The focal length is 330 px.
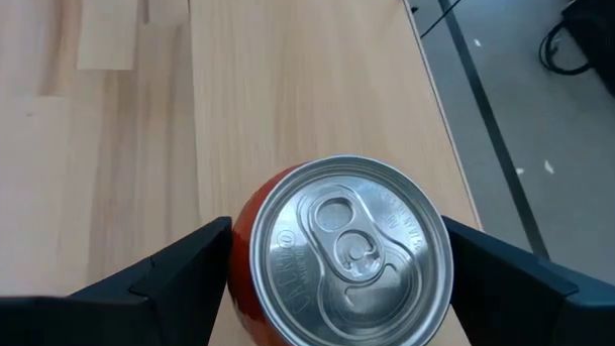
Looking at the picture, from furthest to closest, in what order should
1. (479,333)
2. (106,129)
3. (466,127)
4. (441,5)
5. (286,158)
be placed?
(441,5) → (466,127) → (106,129) → (286,158) → (479,333)

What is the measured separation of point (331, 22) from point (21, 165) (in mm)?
263

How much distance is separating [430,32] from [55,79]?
1.712 m

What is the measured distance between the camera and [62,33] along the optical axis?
10.76 inches

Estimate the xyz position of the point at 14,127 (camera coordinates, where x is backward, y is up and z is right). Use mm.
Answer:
(-238, 33, -216)

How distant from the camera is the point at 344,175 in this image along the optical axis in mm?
95

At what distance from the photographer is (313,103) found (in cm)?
24.9

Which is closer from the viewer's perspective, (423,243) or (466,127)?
(423,243)

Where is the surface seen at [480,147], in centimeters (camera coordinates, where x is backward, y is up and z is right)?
(-142.9, 11.0, 75.4)

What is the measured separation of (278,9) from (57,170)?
212 millimetres

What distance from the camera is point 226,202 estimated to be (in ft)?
0.683

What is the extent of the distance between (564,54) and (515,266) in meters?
2.276

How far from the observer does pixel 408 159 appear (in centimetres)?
25.3

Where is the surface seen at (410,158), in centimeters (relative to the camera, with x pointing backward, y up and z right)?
(-25.4, 1.1, 8.0)

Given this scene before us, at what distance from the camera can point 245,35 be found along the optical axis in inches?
10.19

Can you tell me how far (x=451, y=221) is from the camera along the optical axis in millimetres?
100

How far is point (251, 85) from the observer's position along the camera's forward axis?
0.799ft

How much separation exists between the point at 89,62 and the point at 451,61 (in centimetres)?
164.7

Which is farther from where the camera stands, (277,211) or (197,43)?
(197,43)

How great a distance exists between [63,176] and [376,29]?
278 millimetres

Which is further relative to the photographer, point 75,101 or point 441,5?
point 441,5

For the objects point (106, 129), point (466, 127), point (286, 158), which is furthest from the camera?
point (466, 127)

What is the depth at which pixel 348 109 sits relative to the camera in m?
0.255
